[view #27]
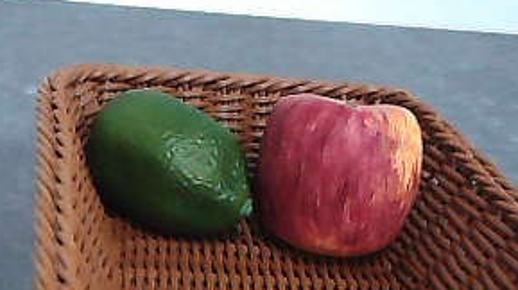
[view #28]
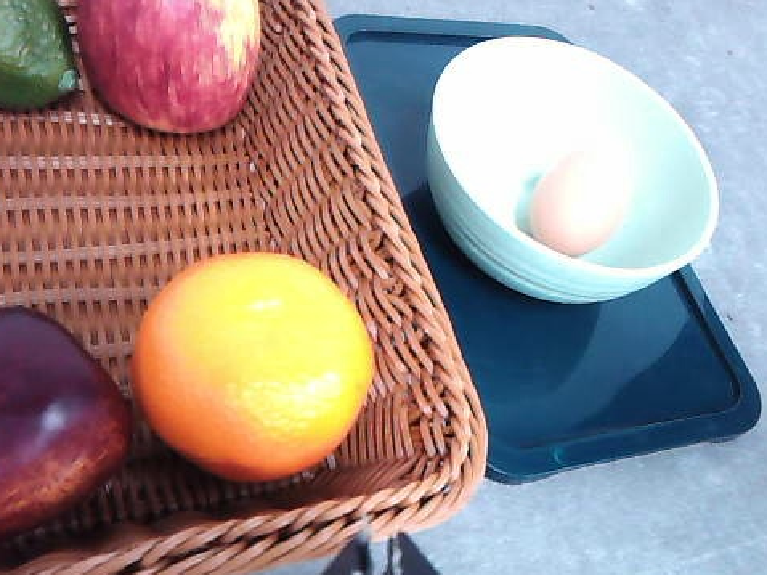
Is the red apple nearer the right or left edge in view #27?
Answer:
right
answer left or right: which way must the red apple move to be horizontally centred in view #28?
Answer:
right
